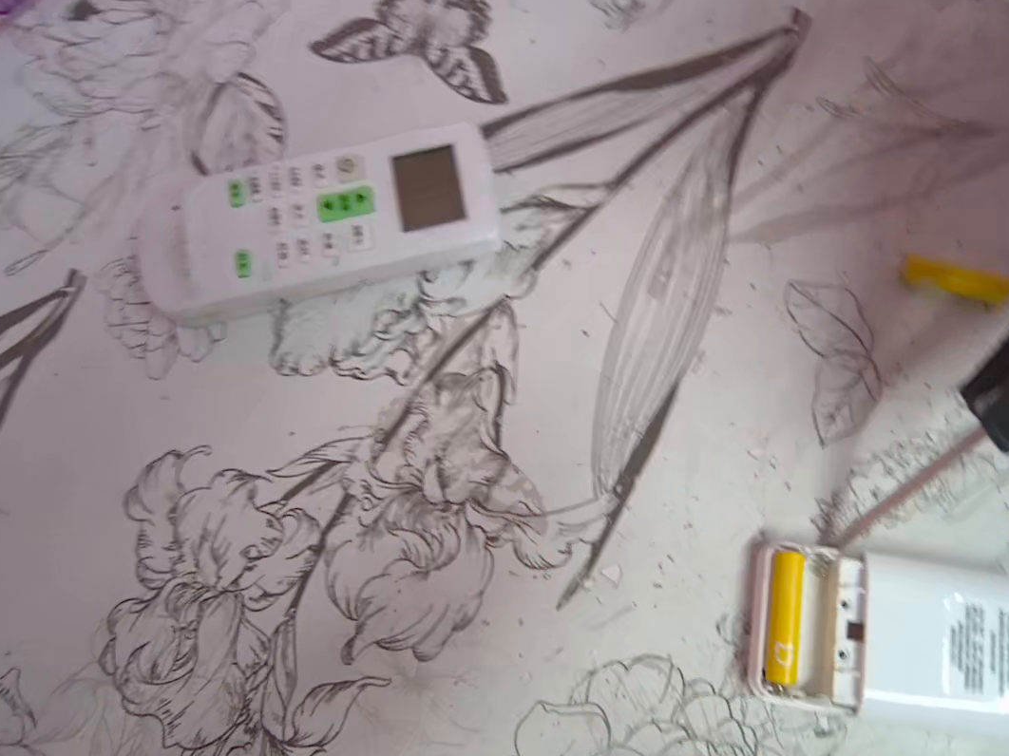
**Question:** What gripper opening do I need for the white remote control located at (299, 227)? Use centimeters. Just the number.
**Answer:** 5.7

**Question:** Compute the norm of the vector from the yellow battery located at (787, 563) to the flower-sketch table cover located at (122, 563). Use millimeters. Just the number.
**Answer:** 254

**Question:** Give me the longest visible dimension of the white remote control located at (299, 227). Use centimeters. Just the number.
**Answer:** 14.5

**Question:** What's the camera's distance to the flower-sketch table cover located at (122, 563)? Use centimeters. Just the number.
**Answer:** 25.0

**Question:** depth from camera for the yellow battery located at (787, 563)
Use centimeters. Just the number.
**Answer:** 23.1

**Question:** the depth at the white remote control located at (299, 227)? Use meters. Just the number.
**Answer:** 0.260

